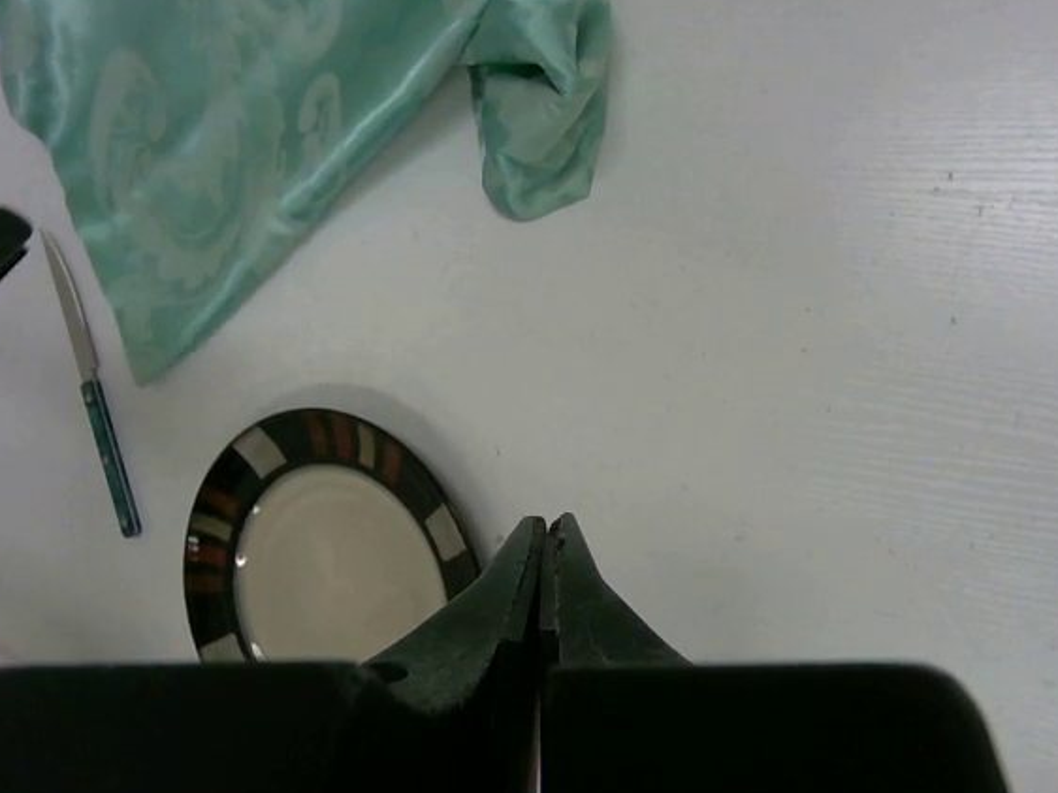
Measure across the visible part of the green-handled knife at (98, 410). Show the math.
Real span ≈ 22.2 cm
Opposite edges: (53, 239), (131, 536)
Apparent span = sqrt((131 - 53)^2 + (536 - 239)^2) = 307 px
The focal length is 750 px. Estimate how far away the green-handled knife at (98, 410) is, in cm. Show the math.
Distance = focal length * real span / apparent span = 750 * 22.2 / 307 = 54.2 cm
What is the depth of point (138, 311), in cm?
49.7
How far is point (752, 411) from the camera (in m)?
0.333
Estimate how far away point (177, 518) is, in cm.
49.9
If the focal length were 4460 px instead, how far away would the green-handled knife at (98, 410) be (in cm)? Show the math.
Distance = focal length * real span / apparent span = 4460 * 22.2 / 307 = 322.5 cm
